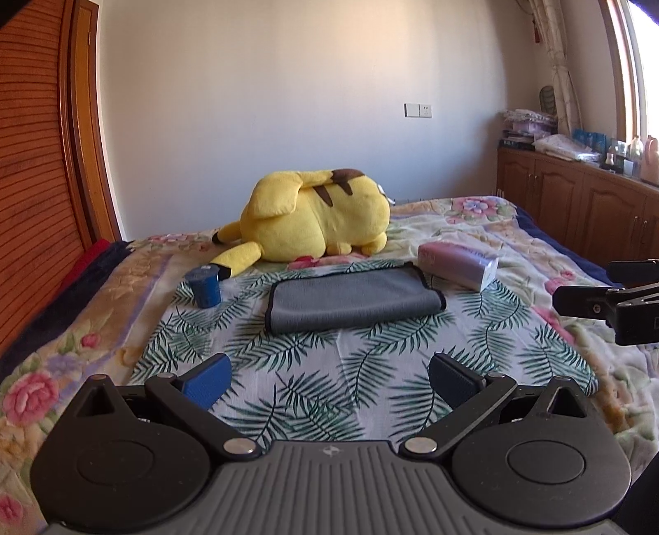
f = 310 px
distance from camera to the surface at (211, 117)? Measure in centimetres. Around 138.7 centimetres
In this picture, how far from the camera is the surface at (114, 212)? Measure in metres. Around 1.474 metres
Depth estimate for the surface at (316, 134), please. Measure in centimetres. Around 151.7 centimetres
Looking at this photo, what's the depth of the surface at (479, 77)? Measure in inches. Around 55.1 inches
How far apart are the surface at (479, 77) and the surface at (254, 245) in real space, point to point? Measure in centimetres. Around 175.2 centimetres
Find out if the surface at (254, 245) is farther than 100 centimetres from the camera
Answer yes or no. No
